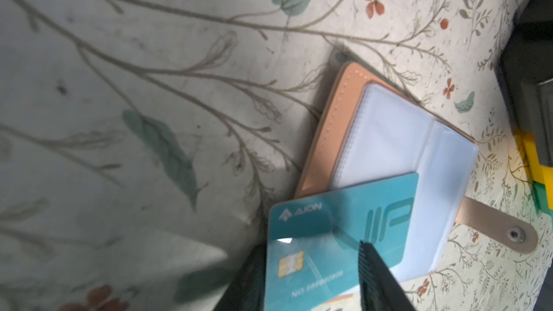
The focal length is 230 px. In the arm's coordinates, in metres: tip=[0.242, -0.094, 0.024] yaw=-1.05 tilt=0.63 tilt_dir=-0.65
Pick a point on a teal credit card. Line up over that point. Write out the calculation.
Teal credit card: pixel (341, 218)
Where the gripper would land: (305, 250)
Gap right in the image ≈ 0.018 m
Gap up in the image ≈ 0.008 m
Image right, in the arm's axes = (cos(yaw), sin(yaw)) = (cos(-1.05), sin(-1.05)) = (0.498, -0.867)
Image up, in the arm's axes = (-sin(yaw), cos(yaw)) = (0.867, 0.498)
Move = gap right × image right + gap up × image up = 0.018 × (0.498, -0.867) + 0.008 × (0.867, 0.498) = (0.016, -0.012) m
New position = tip + move = (0.242, -0.094) + (0.016, -0.012) = (0.258, -0.106) m
Length of the move = √(0.016² + (-0.012)²) = 0.02000 m
Lined up before moving (within 0.02 m)? 0.02000 ≥ 0.02, so no
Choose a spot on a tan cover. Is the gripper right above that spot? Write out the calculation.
Tan cover: pixel (325, 130)
Where the gripper would land: (305, 250)
Gap right in the image ≈ 0.011 m
Gap up in the image ≈ 0.047 m
Image right, in the arm's axes = (cos(yaw), sin(yaw)) = (cos(-1.05), sin(-1.05)) = (0.498, -0.867)
Image up, in the arm's axes = (-sin(yaw), cos(yaw)) = (0.867, 0.498)
Move = gap right × image right + gap up × image up = 0.011 × (0.498, -0.867) + 0.047 × (0.867, 0.498) = (0.046, 0.014) m
New position = tip + move = (0.242, -0.094) + (0.046, 0.014) = (0.288, -0.080) m
Length of the move = √(0.046² + 0.014²) = 0.048 m
Lined up (within 0.02 m)? 0.048 ≥ 0.02, so no
